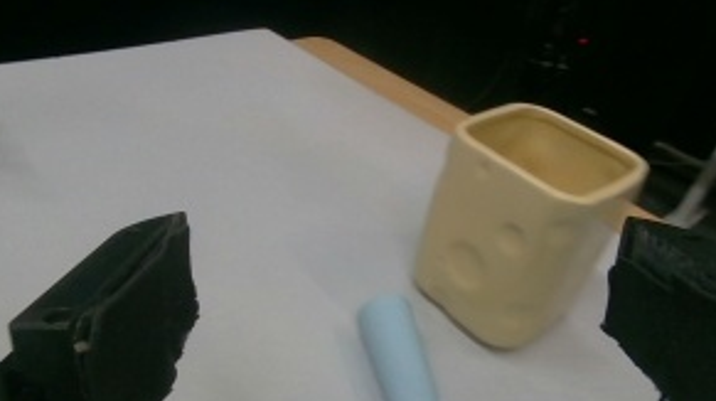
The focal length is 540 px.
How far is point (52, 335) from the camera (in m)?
0.061
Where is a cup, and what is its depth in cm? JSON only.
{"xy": [483, 247], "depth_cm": 27.6}
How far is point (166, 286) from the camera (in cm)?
8.3
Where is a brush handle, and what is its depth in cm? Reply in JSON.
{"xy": [392, 340], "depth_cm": 27.1}
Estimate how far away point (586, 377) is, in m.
0.300
